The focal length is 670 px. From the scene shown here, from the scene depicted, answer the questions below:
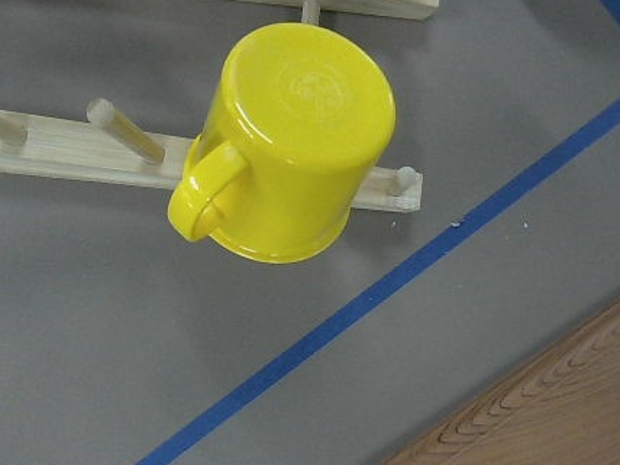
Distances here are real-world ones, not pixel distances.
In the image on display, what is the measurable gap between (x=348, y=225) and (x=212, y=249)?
70 mm

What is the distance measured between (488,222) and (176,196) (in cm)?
17.3

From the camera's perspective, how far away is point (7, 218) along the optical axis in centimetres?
33.9

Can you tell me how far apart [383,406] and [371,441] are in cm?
1.8

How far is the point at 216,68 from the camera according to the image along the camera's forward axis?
1.136 ft

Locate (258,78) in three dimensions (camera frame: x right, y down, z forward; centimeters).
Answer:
(-1.8, -5.4, 23.8)

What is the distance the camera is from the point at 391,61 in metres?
0.349

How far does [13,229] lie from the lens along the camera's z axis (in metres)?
0.339

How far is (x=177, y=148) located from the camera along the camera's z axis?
0.971 feet

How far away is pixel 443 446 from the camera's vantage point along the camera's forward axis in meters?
0.325

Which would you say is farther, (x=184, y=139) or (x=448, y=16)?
(x=448, y=16)

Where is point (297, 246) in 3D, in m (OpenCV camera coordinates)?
(-0.005, 0.006, 0.275)

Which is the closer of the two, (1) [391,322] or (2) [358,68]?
(2) [358,68]

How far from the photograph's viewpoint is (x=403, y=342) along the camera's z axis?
0.340 m

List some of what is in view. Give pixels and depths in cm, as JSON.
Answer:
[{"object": "yellow cup", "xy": [287, 139], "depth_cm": 23.0}]

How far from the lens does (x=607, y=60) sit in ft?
1.155

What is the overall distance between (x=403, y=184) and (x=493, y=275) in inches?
3.32
